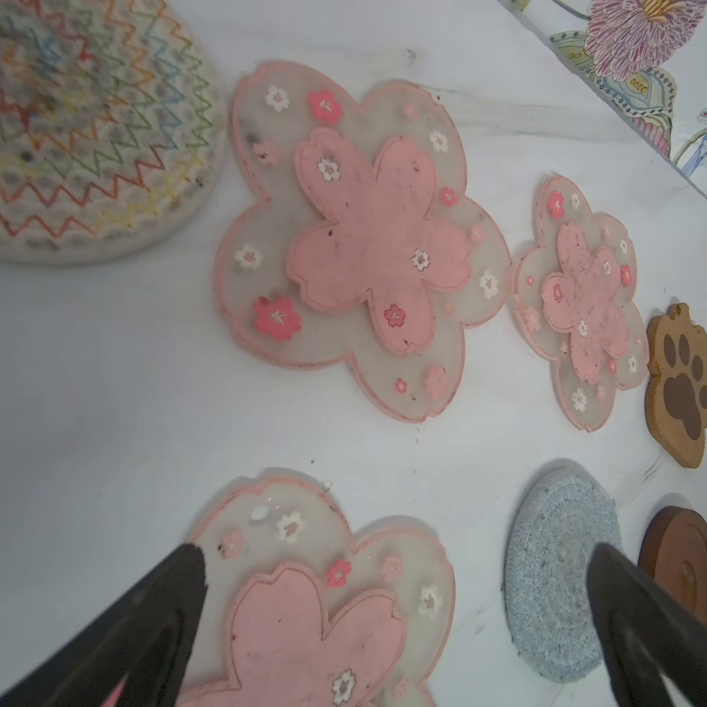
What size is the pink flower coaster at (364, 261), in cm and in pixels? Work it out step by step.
Real size ~ 12.9 cm
Edge pixels: (344, 360), (389, 83)
Size in the image = sqrt((389 - 344)**2 + (360 - 83)**2) = 281 px
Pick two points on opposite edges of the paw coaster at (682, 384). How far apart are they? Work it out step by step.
Real size ~ 12.6 cm
Edge pixels: (681, 303), (681, 465)
Size in the image = 465 - 303 = 162 px
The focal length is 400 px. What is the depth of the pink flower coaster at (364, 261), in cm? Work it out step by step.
Distance = focal length * real size / size in the image = 400 * 12.9 / 281 = 18.4 cm
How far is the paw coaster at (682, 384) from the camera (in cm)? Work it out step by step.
Distance = focal length * real size / size in the image = 400 * 12.6 / 162 = 31.1 cm
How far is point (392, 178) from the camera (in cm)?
18.9
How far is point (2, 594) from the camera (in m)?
0.106
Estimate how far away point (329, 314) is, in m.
0.164
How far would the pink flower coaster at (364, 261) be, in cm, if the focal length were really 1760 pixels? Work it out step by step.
Distance = focal length * real size / size in the image = 1760 * 12.9 / 281 = 80.8 cm
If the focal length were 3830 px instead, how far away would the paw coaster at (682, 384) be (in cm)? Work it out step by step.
Distance = focal length * real size / size in the image = 3830 * 12.6 / 162 = 297.9 cm
